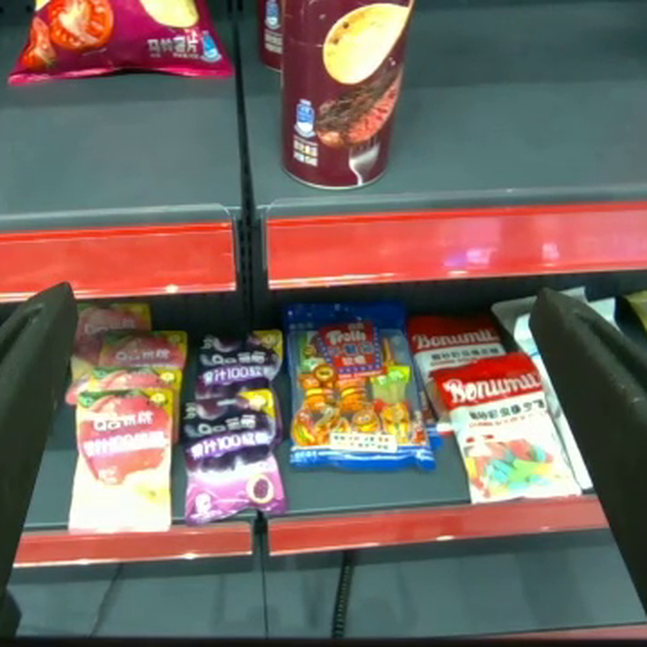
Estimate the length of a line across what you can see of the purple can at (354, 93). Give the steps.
True size ≈ 6.3 cm
Opposite edges: (283, 92), (398, 94)
Apparent size = √((398 - 283)² + (94 - 92)²) = 115 px
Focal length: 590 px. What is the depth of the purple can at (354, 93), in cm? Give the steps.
Depth = focal length × true size / apparent size = 590 × 6.3 / 115 = 32.3 cm
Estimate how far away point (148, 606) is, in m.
0.701
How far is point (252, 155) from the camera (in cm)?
37.9
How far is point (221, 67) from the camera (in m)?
0.454
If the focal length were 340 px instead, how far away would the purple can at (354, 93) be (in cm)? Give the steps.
Depth = focal length × true size / apparent size = 340 × 6.3 / 115 = 18.6 cm
